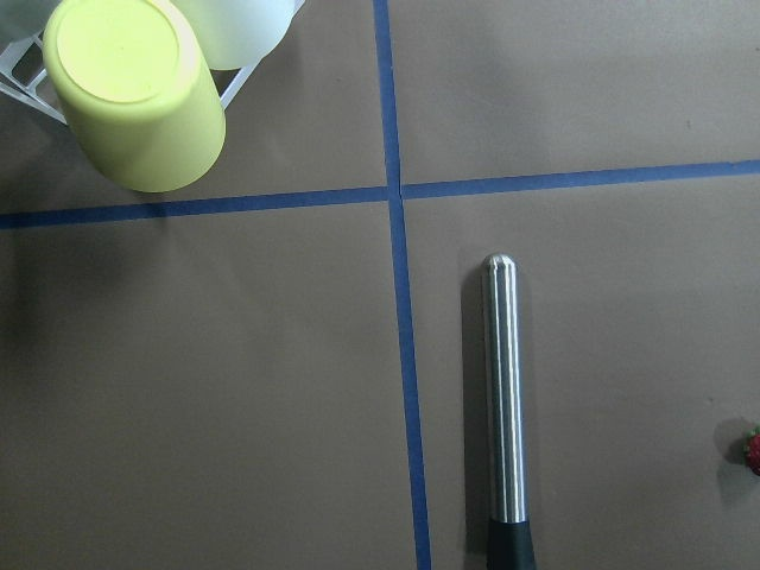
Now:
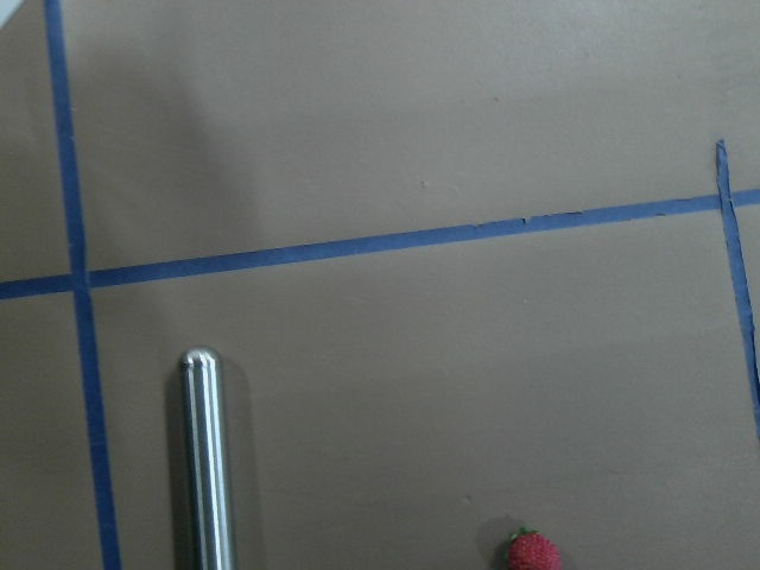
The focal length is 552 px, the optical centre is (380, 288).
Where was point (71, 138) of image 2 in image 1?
[390, 67]
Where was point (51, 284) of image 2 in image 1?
[371, 193]
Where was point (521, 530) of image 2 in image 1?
[756, 430]
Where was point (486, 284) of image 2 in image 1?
[738, 215]
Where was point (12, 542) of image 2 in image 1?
[333, 407]
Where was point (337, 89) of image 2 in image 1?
[619, 34]
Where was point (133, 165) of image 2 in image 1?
[441, 94]
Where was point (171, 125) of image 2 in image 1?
[475, 60]
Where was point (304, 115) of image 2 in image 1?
[589, 56]
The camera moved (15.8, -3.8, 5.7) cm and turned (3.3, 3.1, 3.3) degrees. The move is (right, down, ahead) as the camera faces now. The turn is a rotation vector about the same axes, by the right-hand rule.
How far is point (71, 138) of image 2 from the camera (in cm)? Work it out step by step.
Match in image 1: (390, 67)
Lens distortion: small
Without the rotation = (390, 67) rotated by (-3.3, -3.1, -3.3) degrees = (349, 104)
Parallax in x = 349 - 71 = 278 px
Pixels from centre = 349 - 380 = -31 px
Depth = (focal length * move right - pixels from centre * move ahead) / parallax = (552 * 15.8 - (-31) * 5.7) / 278 = (8721.6 - (-176.7)) / 278 = 8898.3 / 278 = 32.0 cm
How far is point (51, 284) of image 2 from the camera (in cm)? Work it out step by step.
Match in image 1: (371, 193)
Lens distortion: small
Without the rotation = (371, 193) rotated by (-3.3, -3.1, -3.3) degrees = (337, 227)
Parallax in x = 337 - 51 = 286 px
Pixels from centre = 337 - 380 = -43 px
Depth = (focal length * move right - pixels from centre * move ahead) / parallax = (552 * 15.8 - (-43) * 5.7) / 286 = (8721.6 - (-245.1)) / 286 = 8966.7 / 286 = 31.4 cm
